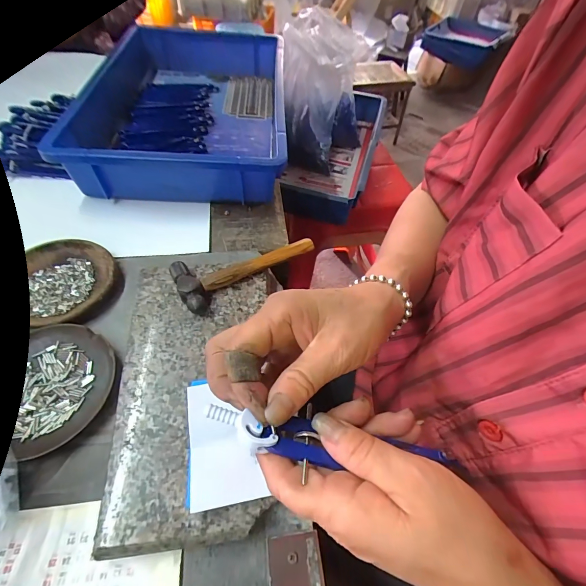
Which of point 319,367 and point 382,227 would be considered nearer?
point 319,367

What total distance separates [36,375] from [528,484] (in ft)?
1.24

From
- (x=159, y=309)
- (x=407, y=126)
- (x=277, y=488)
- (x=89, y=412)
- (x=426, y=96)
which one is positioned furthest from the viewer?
(x=426, y=96)

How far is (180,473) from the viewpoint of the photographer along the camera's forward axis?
0.799 ft

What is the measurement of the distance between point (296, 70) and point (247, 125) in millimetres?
246

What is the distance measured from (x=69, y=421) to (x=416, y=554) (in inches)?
10.84

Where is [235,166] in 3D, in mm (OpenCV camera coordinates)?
(-69, -153, 397)

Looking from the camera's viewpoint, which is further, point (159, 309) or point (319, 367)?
point (159, 309)

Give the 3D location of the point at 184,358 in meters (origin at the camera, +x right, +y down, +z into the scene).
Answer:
(-0.098, 0.059, 0.296)

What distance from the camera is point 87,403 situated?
11.24 inches

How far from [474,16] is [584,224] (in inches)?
110.44

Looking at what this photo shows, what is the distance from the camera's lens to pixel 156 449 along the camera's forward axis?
0.826 feet

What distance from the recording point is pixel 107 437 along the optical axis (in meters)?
0.28

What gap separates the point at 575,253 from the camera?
0.16m

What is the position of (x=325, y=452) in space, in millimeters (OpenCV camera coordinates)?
(19, 90, 186)

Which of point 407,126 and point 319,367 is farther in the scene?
point 407,126

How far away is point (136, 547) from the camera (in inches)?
8.59

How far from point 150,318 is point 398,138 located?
1.94 meters

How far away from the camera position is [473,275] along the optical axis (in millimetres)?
211

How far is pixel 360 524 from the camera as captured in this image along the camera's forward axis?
15.1 cm

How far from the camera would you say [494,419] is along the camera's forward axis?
18.7 centimetres

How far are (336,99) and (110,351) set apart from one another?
2.197 ft

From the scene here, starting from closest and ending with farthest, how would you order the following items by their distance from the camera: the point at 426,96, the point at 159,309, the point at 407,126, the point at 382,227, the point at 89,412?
the point at 89,412 → the point at 159,309 → the point at 382,227 → the point at 407,126 → the point at 426,96
